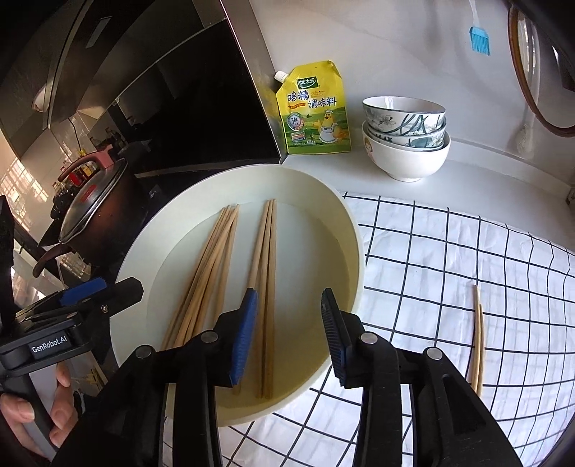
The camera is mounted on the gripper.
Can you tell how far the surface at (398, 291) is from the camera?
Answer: It's roughly 206 mm from the lens.
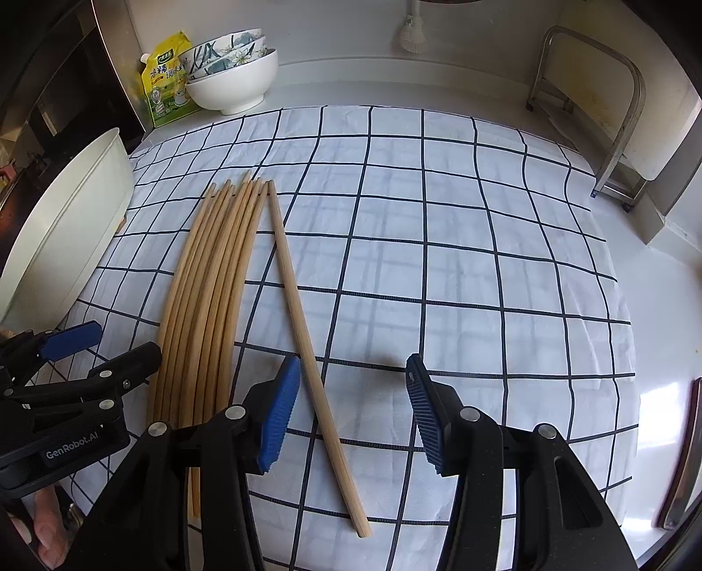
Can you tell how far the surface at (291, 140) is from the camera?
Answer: It's roughly 218 mm from the lens.
